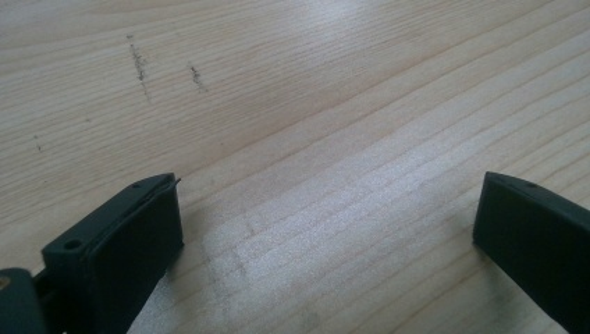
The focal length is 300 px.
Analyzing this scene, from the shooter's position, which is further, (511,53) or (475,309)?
(511,53)

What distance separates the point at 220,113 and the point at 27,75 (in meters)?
0.087

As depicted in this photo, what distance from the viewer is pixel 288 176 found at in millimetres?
107

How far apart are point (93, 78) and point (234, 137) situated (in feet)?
0.227

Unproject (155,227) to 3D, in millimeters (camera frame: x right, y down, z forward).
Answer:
(-34, 15, 73)

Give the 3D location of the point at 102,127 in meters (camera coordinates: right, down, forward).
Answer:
(-0.075, -0.015, 0.116)

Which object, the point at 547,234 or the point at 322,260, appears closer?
the point at 547,234

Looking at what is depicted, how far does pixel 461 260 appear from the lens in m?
0.094

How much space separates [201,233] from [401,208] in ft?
0.219

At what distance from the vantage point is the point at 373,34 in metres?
0.137

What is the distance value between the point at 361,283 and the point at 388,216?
2.4cm

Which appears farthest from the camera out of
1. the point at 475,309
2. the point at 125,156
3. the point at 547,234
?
the point at 125,156

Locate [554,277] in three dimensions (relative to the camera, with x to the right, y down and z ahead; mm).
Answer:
(55, 23, 63)

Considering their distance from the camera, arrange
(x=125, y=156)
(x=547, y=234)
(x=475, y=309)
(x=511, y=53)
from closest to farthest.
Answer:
(x=547, y=234) → (x=475, y=309) → (x=125, y=156) → (x=511, y=53)

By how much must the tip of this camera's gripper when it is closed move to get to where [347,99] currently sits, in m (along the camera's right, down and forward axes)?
(0.011, -0.035, 0.008)

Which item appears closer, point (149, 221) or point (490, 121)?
point (149, 221)

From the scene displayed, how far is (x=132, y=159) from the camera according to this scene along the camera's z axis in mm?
110

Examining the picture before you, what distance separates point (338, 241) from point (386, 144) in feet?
0.134

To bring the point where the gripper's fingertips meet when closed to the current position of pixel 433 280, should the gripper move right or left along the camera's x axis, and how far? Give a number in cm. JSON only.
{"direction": "right", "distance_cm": 3.2}

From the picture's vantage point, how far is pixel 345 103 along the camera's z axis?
0.120 metres

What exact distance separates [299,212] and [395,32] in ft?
0.314

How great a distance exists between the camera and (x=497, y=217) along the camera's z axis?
7.7 centimetres

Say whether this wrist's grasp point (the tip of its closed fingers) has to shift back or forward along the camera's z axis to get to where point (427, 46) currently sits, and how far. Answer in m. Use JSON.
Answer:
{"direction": "forward", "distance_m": 0.020}

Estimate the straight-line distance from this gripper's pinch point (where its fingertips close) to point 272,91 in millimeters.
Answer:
44

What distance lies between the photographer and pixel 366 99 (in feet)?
0.397

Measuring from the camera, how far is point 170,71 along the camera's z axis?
12.8 centimetres

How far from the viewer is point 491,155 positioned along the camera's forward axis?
110mm
